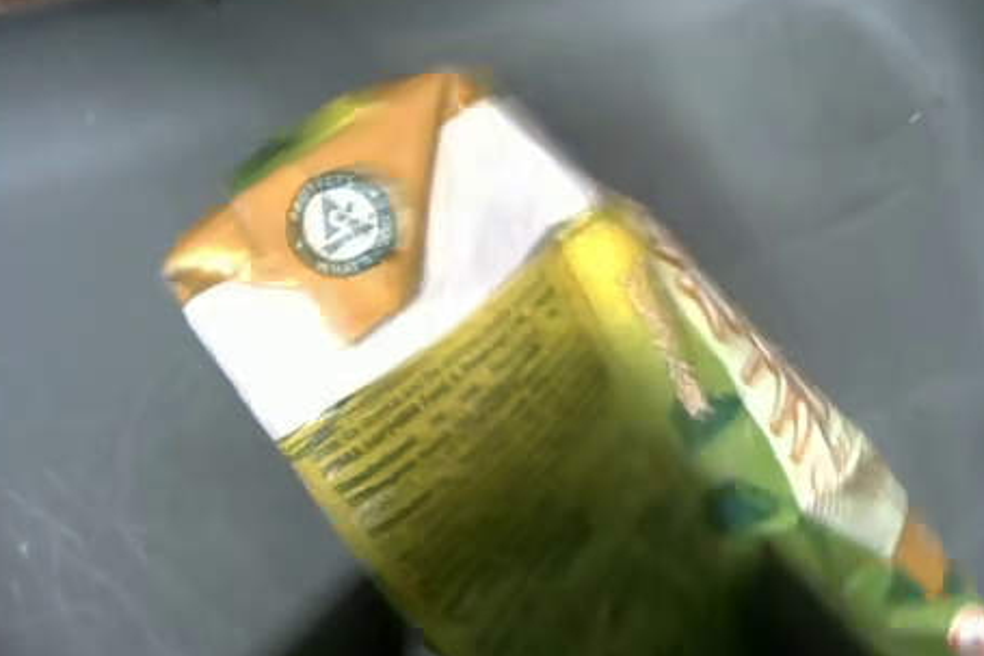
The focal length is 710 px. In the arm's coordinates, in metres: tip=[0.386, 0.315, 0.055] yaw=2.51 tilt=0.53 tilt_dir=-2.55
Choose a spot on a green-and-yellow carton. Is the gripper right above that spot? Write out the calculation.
Green-and-yellow carton: pixel (584, 436)
Going straight down, the gripper lands at: (558, 574)
Gap right in the image ≈ -0.002 m
Gap up in the image ≈ 0.022 m
Image right, in the arm's axes = (cos(yaw), sin(yaw)) = (cos(2.51), sin(2.51)) = (-0.807, 0.590)
Image up, in the arm's axes = (-sin(yaw), cos(yaw)) = (-0.590, -0.807)
Move = gap right · image right + gap up · image up = -0.002 · (-0.807, 0.590) + 0.022 · (-0.590, -0.807) = (-0.011, -0.019) m
New position = tip + move = (0.386, 0.315) + (-0.011, -0.019) = (0.375, 0.296) m
Distance to move = √((-0.011)² + (-0.019)²) = 0.022 m
Lined up (within 0.02 m)? 0.022 ≥ 0.02, so no
